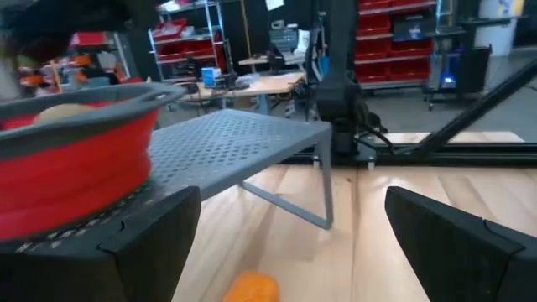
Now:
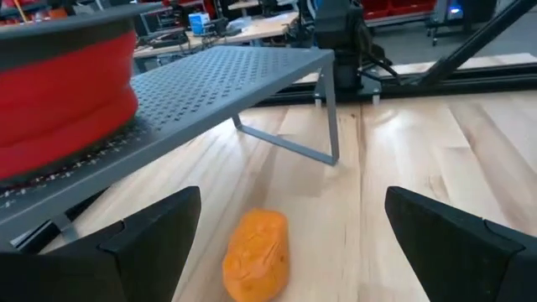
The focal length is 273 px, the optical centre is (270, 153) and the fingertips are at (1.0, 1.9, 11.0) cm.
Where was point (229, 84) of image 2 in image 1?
[235, 152]
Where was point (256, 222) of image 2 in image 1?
[248, 287]
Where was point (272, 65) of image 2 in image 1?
[275, 136]
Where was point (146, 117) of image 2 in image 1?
[157, 178]
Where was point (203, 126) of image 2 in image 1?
[209, 192]
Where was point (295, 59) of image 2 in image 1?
[296, 132]
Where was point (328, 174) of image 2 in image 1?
[322, 238]
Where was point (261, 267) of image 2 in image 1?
out of view
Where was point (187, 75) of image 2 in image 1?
[197, 137]
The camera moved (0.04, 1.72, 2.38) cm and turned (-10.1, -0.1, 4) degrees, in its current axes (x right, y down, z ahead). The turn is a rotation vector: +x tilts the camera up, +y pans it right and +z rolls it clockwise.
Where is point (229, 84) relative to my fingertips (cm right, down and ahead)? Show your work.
Match in image 1: (235, 152)
Lens distortion: small
Without the rotation = (235, 152) rotated by (10.1, 0.1, -4) degrees = (233, 106)
Parallax in y = 106 - 84 = 22 px
Pixels from centre = 106 - 153 = -47 px
Depth = (focal length * move down - pixels from centre * move ahead) / parallax = (273 * 1.72 - (-47) * 2.38) / 22 = (469.56 - (-111.86)) / 22 = 581.42 / 22 = 26.4 cm
Right of the camera = (x - centre x) * depth / focal length = (229 - 270) * 26.4 / 273 = -4.0 cm
Down from the camera = (y - centre y) * depth / focal length = (84 - 153) * 26.4 / 273 = -6.7 cm
From the fingertips = (right, down, depth) - fingertips = (-4.0, -6.7, 26.4) - (1.0, 1.9, 11.0) = (-5.0, -8.6, 15.4) cm
Between the fingers? no
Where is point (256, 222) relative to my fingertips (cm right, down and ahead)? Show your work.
Match in image 1: (248, 287)
Lens distortion: small
Without the rotation = (248, 287) rotated by (10.1, 0.1, -4) degrees = (257, 233)
Parallax in y = 233 - 222 = 11 px
Pixels from centre = 233 - 153 = 80 px
Depth = (focal length * move down - pixels from centre * move ahead) / parallax = (273 * 1.72 - 80 * 2.38) / 11 = (469.56 - 190.4) / 11 = 279.16 / 11 = 25.4 cm
Right of the camera = (x - centre x) * depth / focal length = (256 - 270) * 25.4 / 273 = -1.3 cm
Down from the camera = (y - centre y) * depth / focal length = (222 - 153) * 25.4 / 273 = 6.4 cm
From the fingertips = (right, down, depth) - fingertips = (-1.3, 6.4, 25.4) - (1.0, 1.9, 11.0) = (-2.3, 4.5, 14.4) cm
Between the fingers? no
